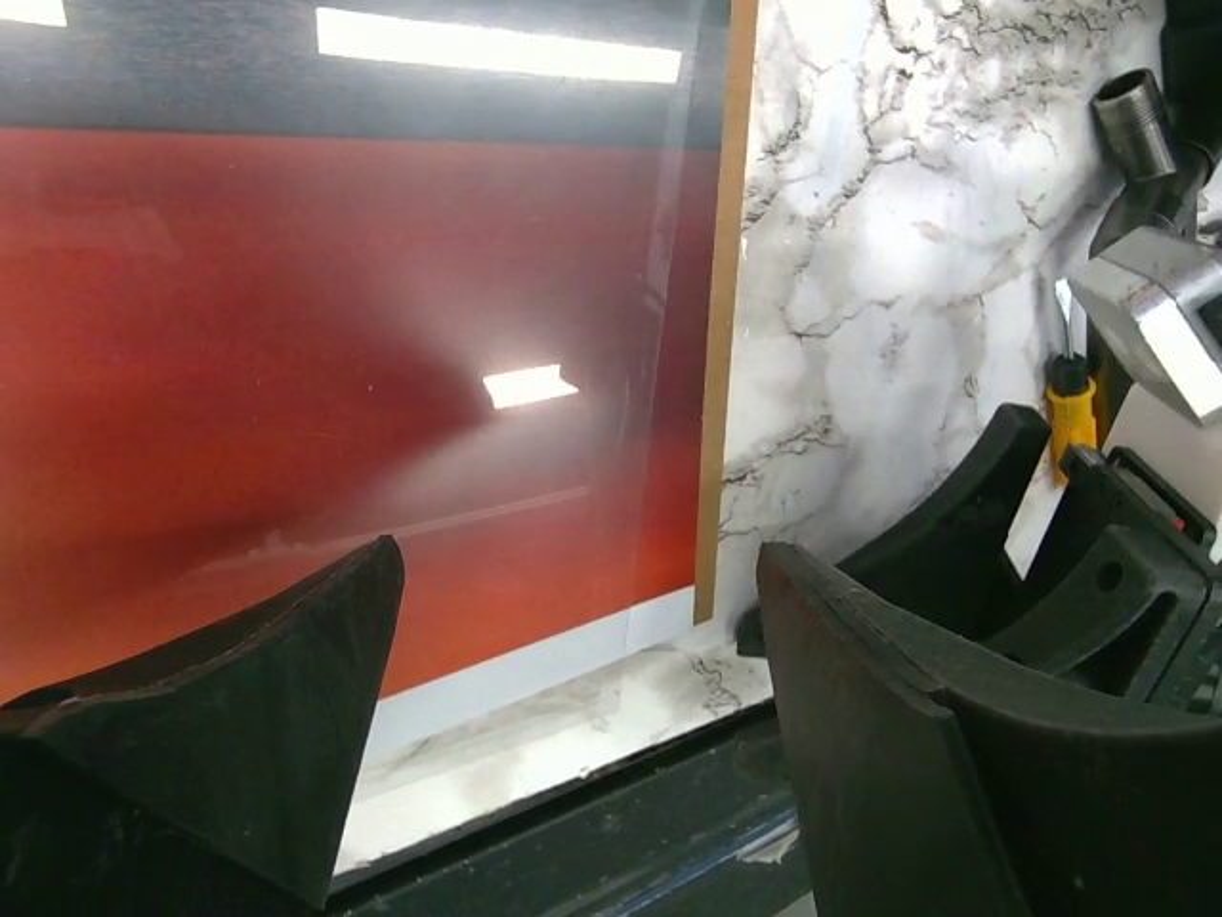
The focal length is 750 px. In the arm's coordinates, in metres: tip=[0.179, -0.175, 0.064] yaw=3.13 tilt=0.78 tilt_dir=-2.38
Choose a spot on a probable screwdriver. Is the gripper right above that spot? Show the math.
Probable screwdriver: pixel (1072, 386)
Where the gripper would land: (473, 483)
Error right in the picture ~ 0.285 m
Error up in the picture ~ -0.016 m, after correcting for the viewing angle (in raw pixels, the point is above the landing spot)
Picture right, in the arm's axes = (cos(yaw), sin(yaw)) = (cos(3.13), sin(3.13)) = (-1.000, 0.012)
Picture up, in the arm's axes = (-sin(yaw), cos(yaw)) = (-0.012, -1.000)
Move = error right * picture right + error up * picture up = 0.285 * (-1.000, 0.012) + (-0.016) * (-0.012, -1.000) = (-0.285, 0.019) m
New position = tip + move = (0.179, -0.175) + (-0.285, 0.019) = (-0.106, -0.156) m
Distance to move = sqrt((-0.285)**2 + 0.019**2) = 0.286 m
Lined up (within 0.02 m)? 0.286 >= 0.02, so no
